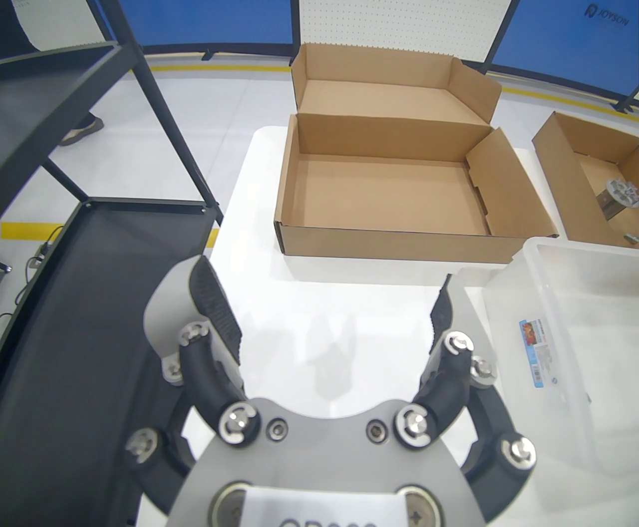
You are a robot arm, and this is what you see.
closest to lens, the black rack at 74,310 or the white table at 309,300 - The white table.
closest to lens, point 211,111 or point 273,362 - Point 273,362.
closest to lens, point 362,62 or point 261,110 - Point 362,62.
point 336,9 distance from viewpoint - 1.39 m.
range to point 101,31 - 1.27 m.
est. distance the black rack at 74,310 to point 101,31 - 1.91 m.
distance camera to point 193,31 - 1.44 m.
